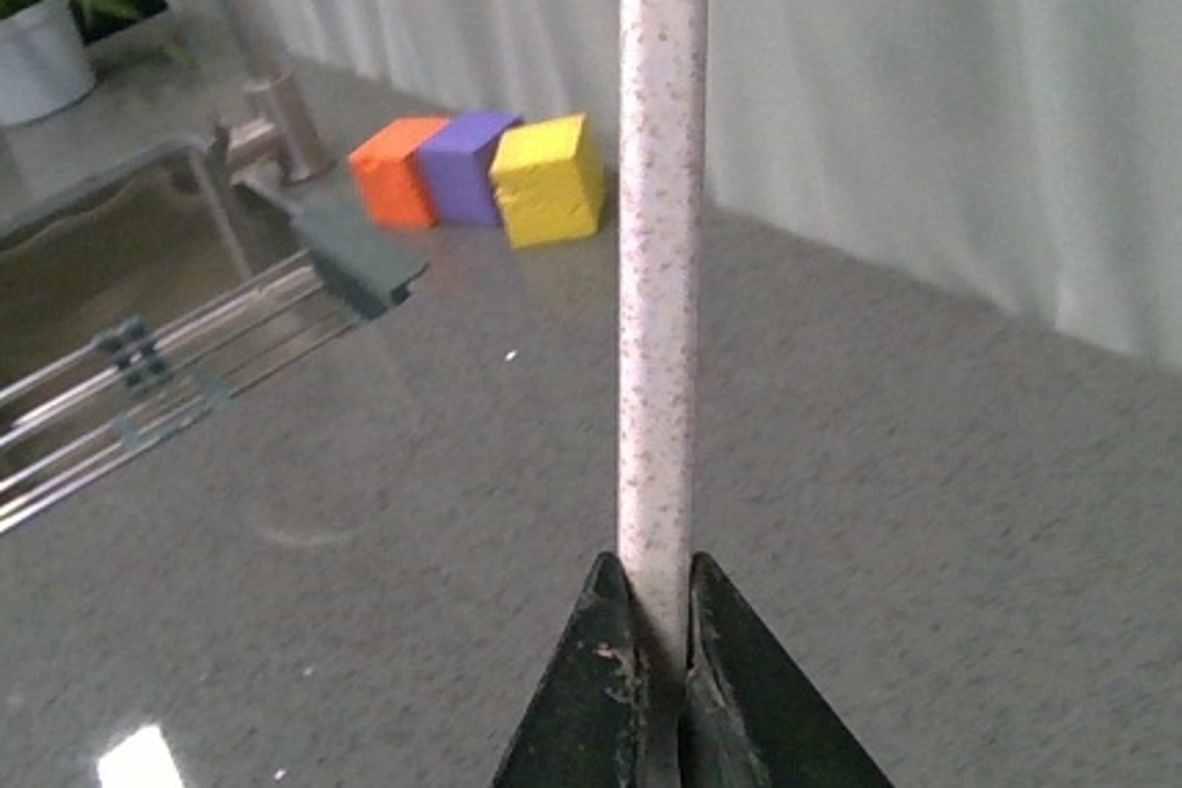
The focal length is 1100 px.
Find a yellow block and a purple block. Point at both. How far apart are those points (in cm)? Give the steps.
Yellow block: at (549, 183), depth ≈ 73.1 cm
Purple block: at (458, 155), depth ≈ 77.1 cm
Gap across the image ≈ 6.8 cm
Depth gap = 77.1 - 73.1 = 4.0 cm
Total distance = √(gap across the image² + depth gap²) = √(6.8² + 4.0²) = 7.9 cm
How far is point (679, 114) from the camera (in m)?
0.08
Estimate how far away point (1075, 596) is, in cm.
40.6
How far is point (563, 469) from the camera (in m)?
0.56
